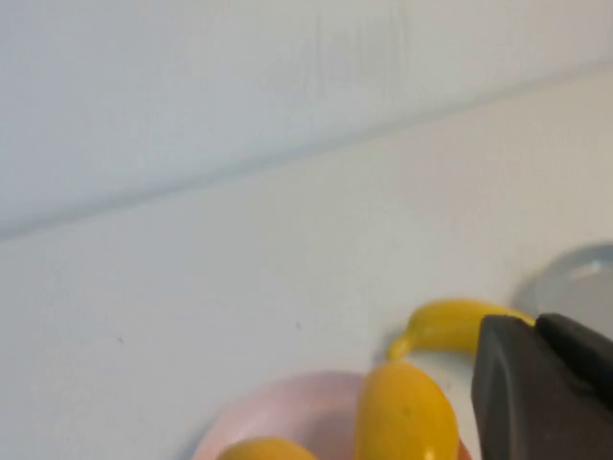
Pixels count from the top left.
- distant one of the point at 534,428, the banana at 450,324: The banana at 450,324.
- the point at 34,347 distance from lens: 546 millimetres.
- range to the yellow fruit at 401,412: 332 millimetres.
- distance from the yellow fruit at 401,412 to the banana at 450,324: 129 millimetres.
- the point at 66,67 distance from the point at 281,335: 370 millimetres.
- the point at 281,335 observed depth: 515 millimetres.
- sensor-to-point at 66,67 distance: 619 millimetres.
